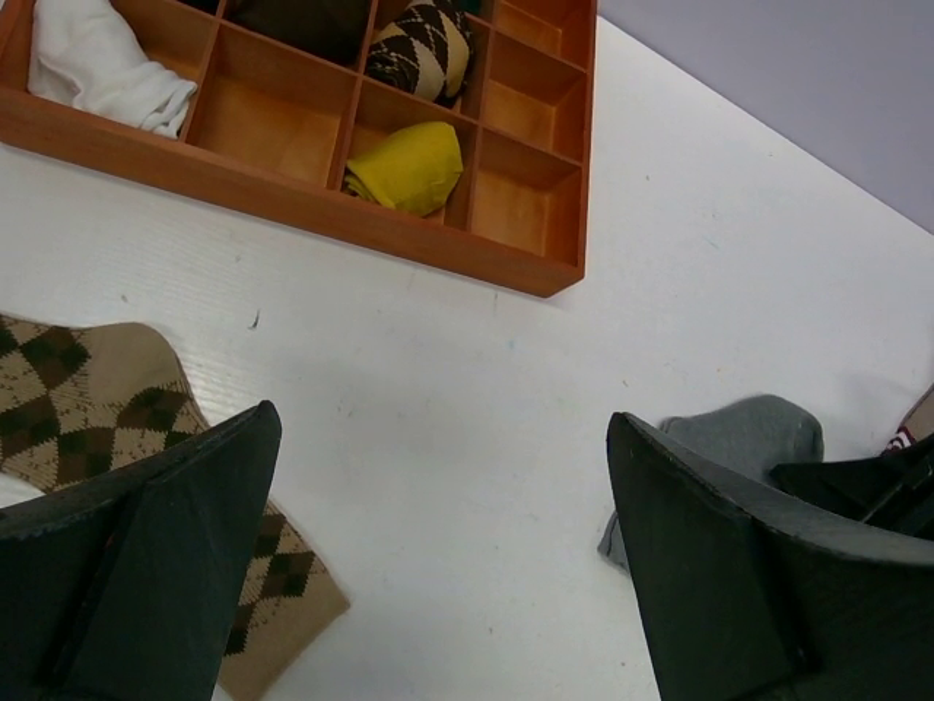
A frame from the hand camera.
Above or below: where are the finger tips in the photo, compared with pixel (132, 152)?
Below
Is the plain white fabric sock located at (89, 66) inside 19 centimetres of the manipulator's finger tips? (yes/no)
No
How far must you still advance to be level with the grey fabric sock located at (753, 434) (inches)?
7.2
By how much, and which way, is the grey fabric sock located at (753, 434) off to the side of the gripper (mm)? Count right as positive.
+256
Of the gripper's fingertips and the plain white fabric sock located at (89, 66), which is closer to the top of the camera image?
The plain white fabric sock located at (89, 66)
